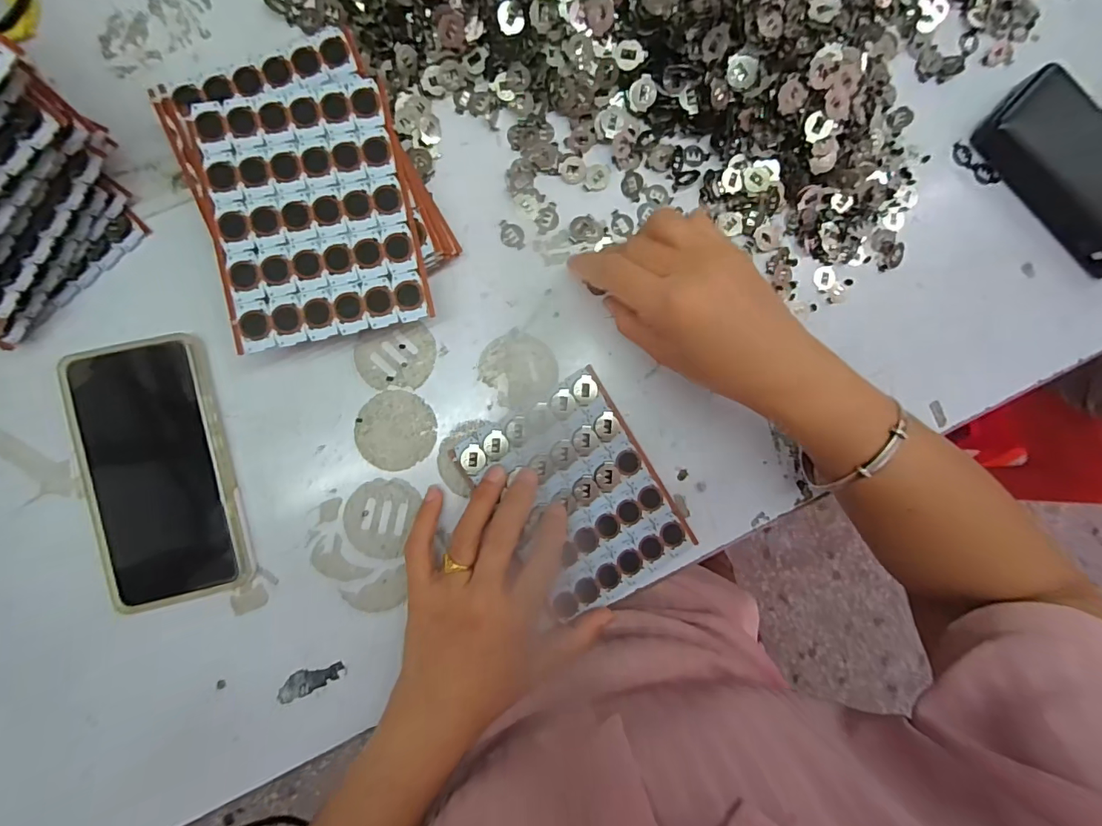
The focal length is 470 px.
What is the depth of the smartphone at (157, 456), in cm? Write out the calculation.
Edge pixels: (126, 343), (189, 599)
Physical size parallel to the image plane ≈ 16.8 cm
Apparent size = sqrt((189 - 126)^2 + (599 - 343)^2) = 264 px
Depth = focal length * physical size / apparent size = 470 * 16.8 / 264 = 29.9 cm
